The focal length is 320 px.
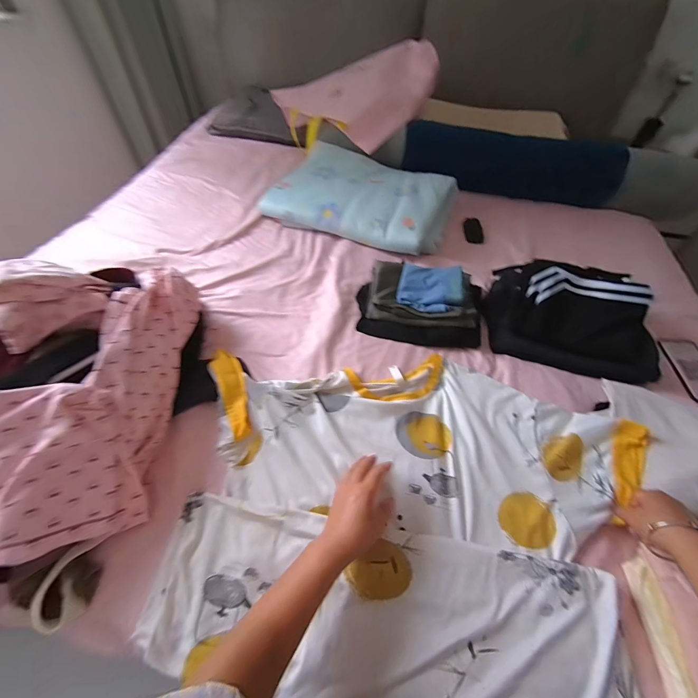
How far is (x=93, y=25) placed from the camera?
4.036 feet

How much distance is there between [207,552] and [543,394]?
2.123 feet

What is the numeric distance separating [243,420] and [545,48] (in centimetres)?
183.1

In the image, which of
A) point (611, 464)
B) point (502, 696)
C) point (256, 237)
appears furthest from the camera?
point (256, 237)

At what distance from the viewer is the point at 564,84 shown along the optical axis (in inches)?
53.72

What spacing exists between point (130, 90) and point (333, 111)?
0.951 metres

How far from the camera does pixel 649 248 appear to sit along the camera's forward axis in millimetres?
926

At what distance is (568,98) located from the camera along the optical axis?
1429mm

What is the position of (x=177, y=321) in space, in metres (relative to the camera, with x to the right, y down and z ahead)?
(-0.324, -0.052, 0.602)

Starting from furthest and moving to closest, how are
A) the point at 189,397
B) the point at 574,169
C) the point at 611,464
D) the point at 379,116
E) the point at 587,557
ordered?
the point at 379,116
the point at 574,169
the point at 189,397
the point at 611,464
the point at 587,557

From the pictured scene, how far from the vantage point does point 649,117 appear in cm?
134.2

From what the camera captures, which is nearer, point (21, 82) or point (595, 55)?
point (21, 82)

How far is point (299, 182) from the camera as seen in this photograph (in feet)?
3.166

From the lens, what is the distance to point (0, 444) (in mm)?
403

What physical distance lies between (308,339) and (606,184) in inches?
42.53

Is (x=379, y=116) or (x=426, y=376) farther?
(x=379, y=116)

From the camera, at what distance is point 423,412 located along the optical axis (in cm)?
60.2

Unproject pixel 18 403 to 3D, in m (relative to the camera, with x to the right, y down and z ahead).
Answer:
(-0.423, 0.070, 0.408)

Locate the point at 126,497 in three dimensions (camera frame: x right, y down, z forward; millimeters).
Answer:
(-316, 210, 453)

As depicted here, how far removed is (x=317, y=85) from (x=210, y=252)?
765 mm

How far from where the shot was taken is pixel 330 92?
1.133 metres

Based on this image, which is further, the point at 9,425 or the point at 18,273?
the point at 18,273

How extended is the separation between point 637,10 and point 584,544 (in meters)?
1.735
